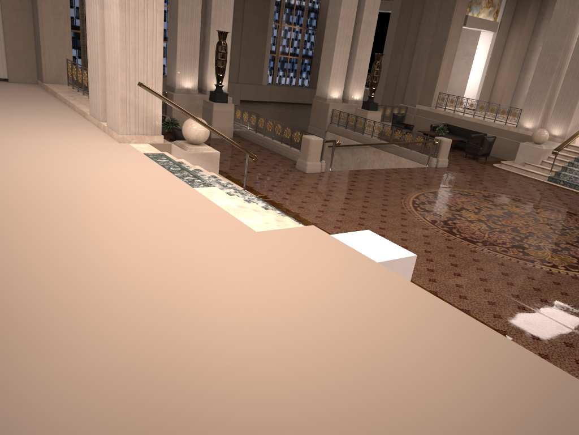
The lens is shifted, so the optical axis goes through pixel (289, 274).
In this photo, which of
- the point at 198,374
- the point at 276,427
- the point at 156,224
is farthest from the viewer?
the point at 156,224

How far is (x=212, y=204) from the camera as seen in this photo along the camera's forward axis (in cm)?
587

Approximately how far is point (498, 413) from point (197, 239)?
10.1 ft

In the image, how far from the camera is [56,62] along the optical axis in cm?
1207

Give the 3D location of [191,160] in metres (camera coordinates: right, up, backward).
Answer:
(-1.75, 2.03, -8.88)

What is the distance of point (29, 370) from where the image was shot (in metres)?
2.82

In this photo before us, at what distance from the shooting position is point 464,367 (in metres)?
3.43

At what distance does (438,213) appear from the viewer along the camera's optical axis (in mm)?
10326

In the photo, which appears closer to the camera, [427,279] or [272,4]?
[427,279]

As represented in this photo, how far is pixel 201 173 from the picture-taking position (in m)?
8.08

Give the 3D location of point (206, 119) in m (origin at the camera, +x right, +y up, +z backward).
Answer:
(-2.40, 4.47, -14.34)

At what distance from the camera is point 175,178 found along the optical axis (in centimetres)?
667

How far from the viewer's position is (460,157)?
16.8 metres

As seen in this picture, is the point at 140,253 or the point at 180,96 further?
the point at 180,96

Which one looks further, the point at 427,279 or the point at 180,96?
the point at 180,96

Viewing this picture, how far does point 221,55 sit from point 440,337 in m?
12.1

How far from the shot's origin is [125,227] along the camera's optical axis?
490cm

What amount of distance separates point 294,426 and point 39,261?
2.60m

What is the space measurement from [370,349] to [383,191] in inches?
332

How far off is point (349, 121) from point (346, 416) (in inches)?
623

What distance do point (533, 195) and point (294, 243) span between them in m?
10.3

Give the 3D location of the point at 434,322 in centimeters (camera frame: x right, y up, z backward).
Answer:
(115, -38, -396)

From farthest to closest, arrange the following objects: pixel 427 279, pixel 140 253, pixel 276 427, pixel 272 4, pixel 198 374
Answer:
pixel 272 4, pixel 427 279, pixel 140 253, pixel 198 374, pixel 276 427
